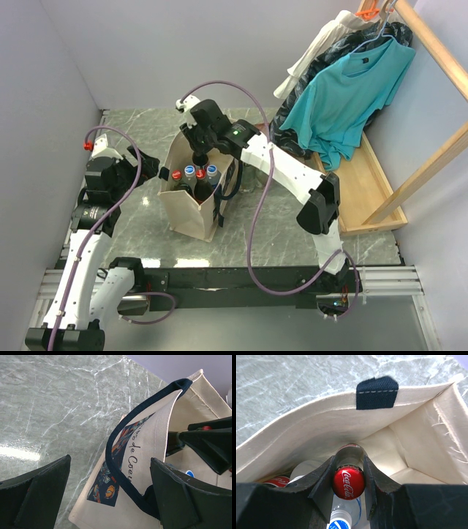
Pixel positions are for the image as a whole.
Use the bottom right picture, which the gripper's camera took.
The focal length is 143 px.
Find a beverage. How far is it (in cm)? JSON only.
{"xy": [348, 482], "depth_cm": 8.0}
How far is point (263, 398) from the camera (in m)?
0.38
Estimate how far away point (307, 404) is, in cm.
12.5
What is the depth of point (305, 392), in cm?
38.2
